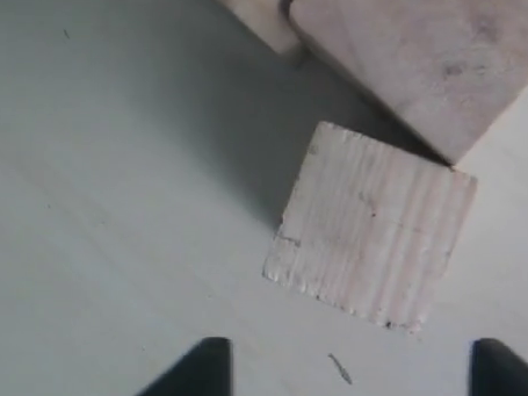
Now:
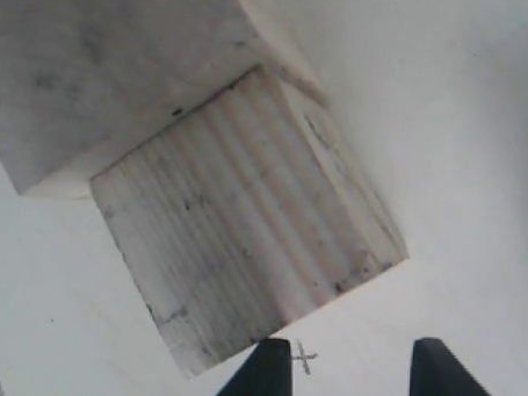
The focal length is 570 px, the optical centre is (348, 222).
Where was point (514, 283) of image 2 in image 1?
out of view
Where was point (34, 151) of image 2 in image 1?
[448, 103]
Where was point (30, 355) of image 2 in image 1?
[355, 325]
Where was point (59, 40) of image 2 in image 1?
[443, 11]
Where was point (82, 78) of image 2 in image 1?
[473, 33]
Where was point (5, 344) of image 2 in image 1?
[328, 325]
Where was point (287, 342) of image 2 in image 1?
on the gripper
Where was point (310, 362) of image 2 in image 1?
out of view
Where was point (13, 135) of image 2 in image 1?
[425, 98]
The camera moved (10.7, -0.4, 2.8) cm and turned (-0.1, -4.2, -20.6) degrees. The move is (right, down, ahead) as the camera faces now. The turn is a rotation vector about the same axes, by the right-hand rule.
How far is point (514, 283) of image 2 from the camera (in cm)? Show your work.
Same point in image 1: out of view, so can't triangulate
Estimated depth ≈ 15.4 cm
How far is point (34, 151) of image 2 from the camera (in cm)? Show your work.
Same point in image 1: (448, 103)
Lens distortion: small
Corrected for the turn = (448, 103) rotated by (0.1, 4.2, 20.6) degrees = (527, 151)
Parallax in x = 527 - 34 = 493 px
Pixels from centre = 527 - 348 = 179 px
Depth = (focal length * move right - pixels from centre * move ahead) / parallax = (570 * 10.7 - 179 * 2.8) / 493 = (6099 - 501.2) / 493 = 5597.8 / 493 = 11.4 cm
